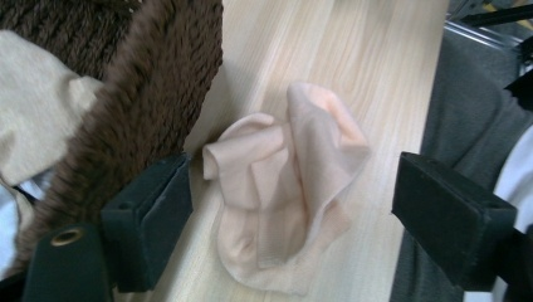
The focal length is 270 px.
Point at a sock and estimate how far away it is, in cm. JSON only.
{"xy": [283, 194], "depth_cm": 19.7}
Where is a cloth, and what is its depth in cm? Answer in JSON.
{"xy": [39, 106], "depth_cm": 15.4}
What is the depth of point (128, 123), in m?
0.09
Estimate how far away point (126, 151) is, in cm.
8.9
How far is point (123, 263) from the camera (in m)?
0.06
